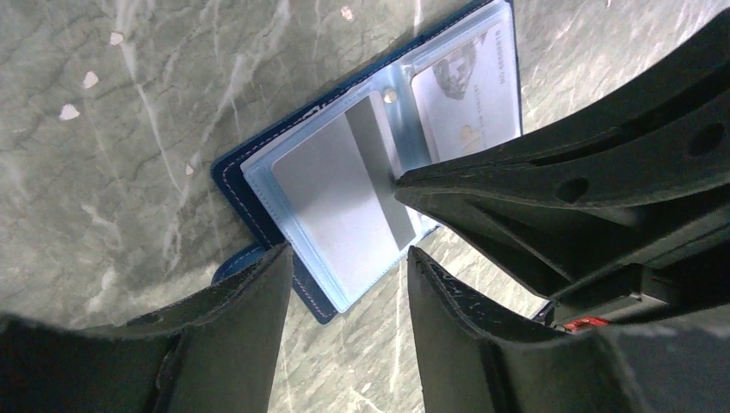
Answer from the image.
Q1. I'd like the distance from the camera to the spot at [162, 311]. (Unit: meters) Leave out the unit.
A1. 0.082

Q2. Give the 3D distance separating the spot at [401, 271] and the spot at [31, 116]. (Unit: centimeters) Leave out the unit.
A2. 17.6

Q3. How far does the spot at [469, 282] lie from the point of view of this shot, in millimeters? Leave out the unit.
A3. 273

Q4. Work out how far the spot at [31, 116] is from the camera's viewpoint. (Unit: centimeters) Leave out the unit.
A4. 9.8

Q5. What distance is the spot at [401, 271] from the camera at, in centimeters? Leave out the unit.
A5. 21.9

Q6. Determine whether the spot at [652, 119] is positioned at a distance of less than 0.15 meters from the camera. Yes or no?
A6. yes

